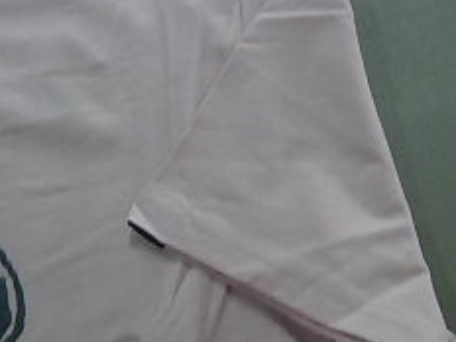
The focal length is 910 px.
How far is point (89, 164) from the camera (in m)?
0.42
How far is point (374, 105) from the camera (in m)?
0.42
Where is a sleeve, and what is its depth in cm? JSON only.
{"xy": [276, 195], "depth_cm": 41.6}
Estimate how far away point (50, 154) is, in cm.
42.5
